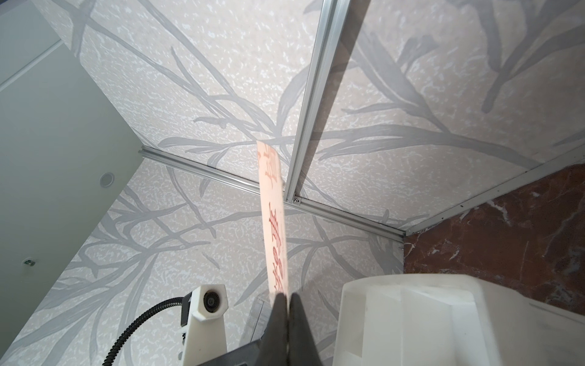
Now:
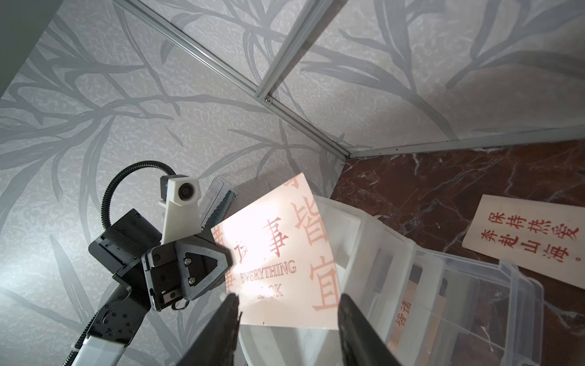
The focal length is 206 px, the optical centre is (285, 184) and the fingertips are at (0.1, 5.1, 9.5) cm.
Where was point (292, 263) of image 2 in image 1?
out of view
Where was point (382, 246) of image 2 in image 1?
[551, 343]
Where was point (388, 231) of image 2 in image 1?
[540, 308]
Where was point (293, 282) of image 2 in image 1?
out of view
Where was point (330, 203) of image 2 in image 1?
[405, 280]
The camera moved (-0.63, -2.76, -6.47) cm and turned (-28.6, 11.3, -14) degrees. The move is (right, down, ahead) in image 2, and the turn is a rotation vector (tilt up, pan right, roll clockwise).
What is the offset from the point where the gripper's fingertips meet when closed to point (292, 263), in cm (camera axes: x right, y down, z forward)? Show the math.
In image 1: out of view, so can't triangulate
Estimated depth ≈ 15.3 cm
Right of the camera ≈ 0.5 cm
Down from the camera ≈ 5.5 cm
From the fingertips = (right, down, depth) - fingertips = (0.5, 5.5, 15.3) - (0.1, 5.1, 9.5) = (0.4, 0.4, 5.8) cm
Is that point where the fingertips would close? no
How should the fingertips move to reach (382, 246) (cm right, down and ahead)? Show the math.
In image 1: (551, 343)
Lens distortion: small, but non-square pixels can throw off triangulation
Estimated depth ≈ 26.4 cm
Right of the camera ≈ 12.5 cm
Down from the camera ≈ 7.4 cm
From the fingertips = (right, down, depth) - fingertips = (12.5, 7.4, 26.4) - (0.1, 5.1, 9.5) = (12.4, 2.3, 16.9) cm
Is that point where the fingertips would close? no
